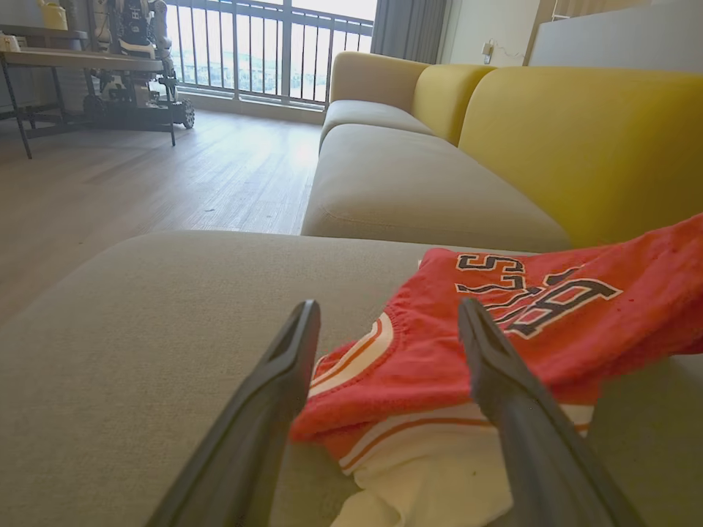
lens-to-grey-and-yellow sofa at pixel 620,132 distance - 67.8 cm
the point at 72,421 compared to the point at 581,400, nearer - The point at 581,400
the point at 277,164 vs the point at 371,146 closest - The point at 371,146
